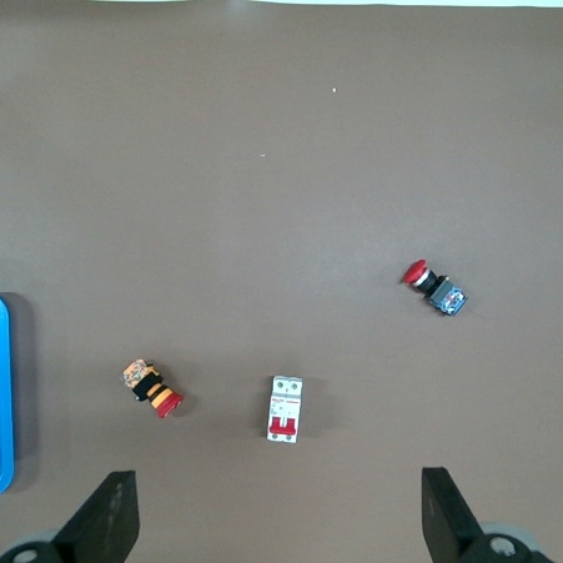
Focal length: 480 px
What is the remaining forward travel for the fingers to reach the white breaker @ (287, 387)? Answer in mm. Roughly is fine. Around 422 mm to go.
